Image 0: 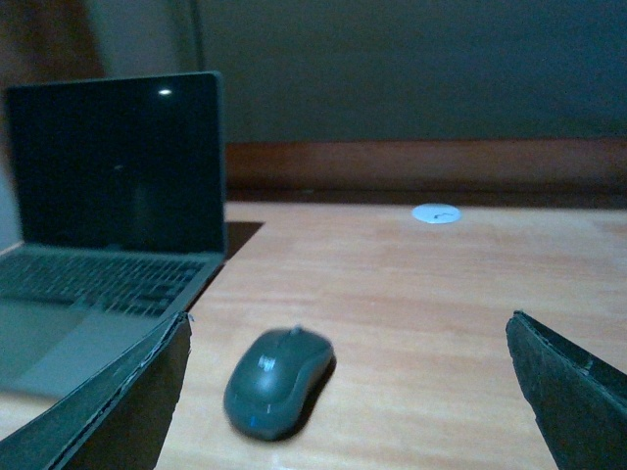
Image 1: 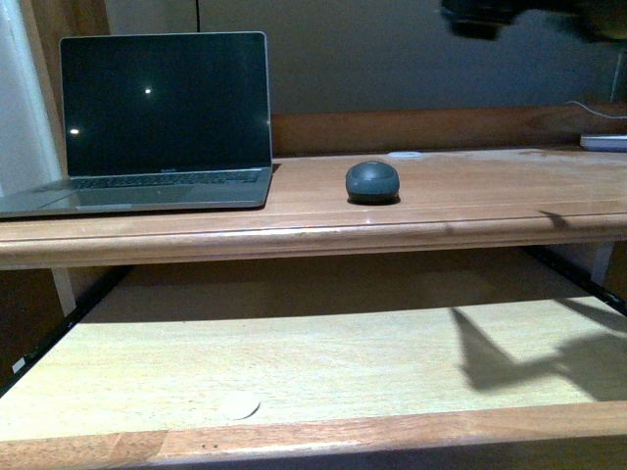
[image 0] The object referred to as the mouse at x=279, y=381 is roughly 3.2 inches long.
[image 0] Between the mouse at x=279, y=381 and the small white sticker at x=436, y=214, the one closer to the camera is the mouse.
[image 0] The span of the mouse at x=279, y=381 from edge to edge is 2.0 inches.
